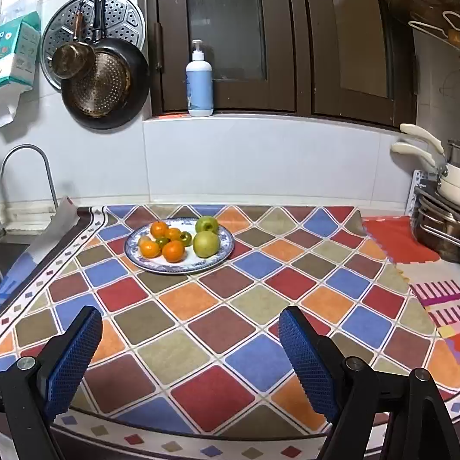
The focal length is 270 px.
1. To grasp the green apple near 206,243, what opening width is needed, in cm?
Approximately 4.9 cm
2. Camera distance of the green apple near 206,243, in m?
Approximately 0.478 m
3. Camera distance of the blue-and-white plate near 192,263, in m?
Approximately 0.470 m
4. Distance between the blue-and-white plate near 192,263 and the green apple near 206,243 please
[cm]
Approximately 4.4 cm
